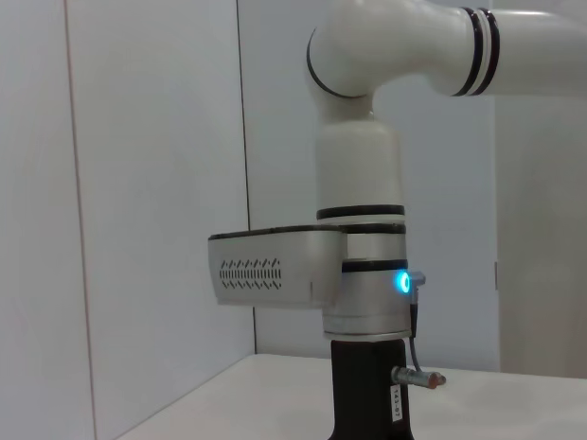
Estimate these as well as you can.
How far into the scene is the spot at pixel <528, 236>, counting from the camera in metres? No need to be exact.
About 1.4 metres.
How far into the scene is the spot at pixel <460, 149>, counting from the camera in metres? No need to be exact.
About 0.9 metres.
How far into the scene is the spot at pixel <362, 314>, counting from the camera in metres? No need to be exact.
About 0.4 metres.
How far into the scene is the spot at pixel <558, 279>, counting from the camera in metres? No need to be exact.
About 1.4 metres.
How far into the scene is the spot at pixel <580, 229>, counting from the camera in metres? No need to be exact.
About 1.4 metres.
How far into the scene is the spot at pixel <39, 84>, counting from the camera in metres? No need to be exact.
About 0.5 metres.
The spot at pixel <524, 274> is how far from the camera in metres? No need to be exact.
I'd estimate 1.4 metres.
